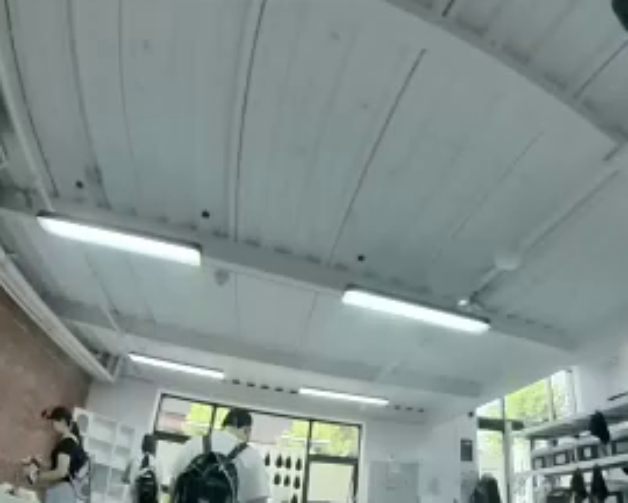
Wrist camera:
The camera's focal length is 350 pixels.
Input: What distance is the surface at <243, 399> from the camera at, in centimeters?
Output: 577.4 centimeters
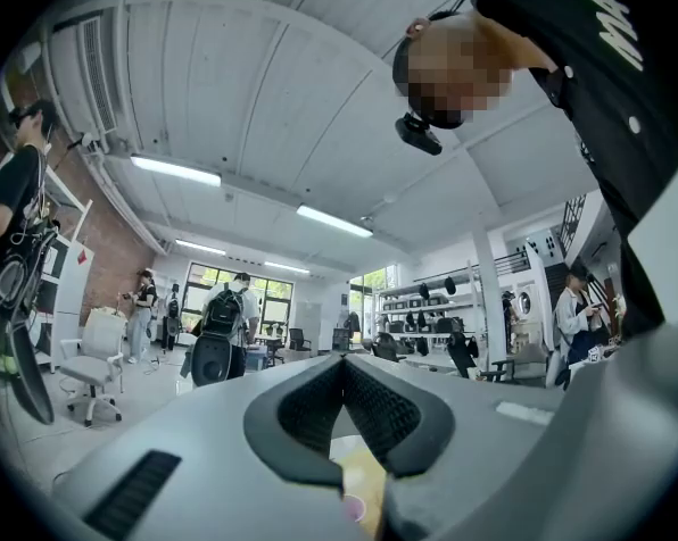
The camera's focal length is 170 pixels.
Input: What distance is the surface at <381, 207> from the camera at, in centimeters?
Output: 254.1 centimeters
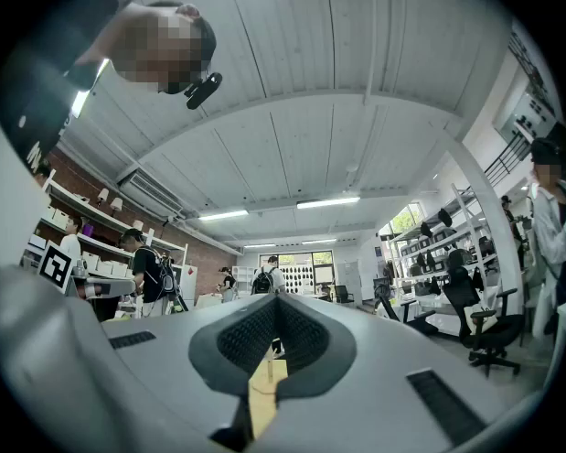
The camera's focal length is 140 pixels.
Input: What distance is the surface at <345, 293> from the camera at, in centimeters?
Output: 472.4 centimeters
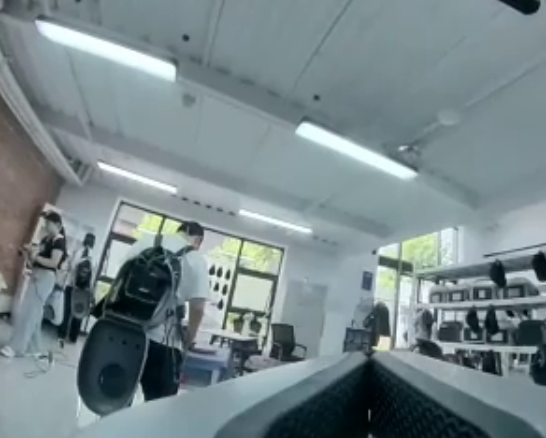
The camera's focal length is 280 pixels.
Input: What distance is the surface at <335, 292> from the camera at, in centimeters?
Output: 592.0 centimeters
